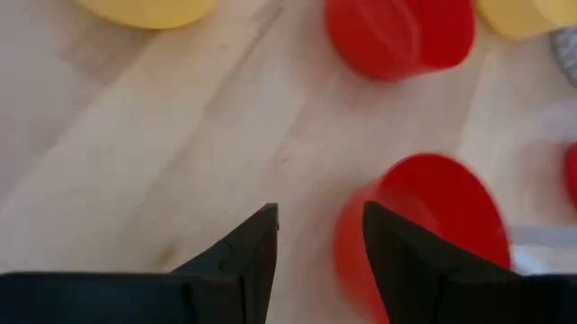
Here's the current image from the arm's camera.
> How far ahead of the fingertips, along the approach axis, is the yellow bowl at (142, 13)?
6.5cm
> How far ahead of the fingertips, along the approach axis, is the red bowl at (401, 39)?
17.1cm
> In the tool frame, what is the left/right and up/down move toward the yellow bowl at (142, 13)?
8.4cm to the left / 7.5cm up
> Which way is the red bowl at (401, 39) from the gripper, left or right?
right
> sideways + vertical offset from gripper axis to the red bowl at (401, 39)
8.3cm to the right / 6.9cm up
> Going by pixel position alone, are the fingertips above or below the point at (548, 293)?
above
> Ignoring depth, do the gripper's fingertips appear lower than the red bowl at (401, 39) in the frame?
yes
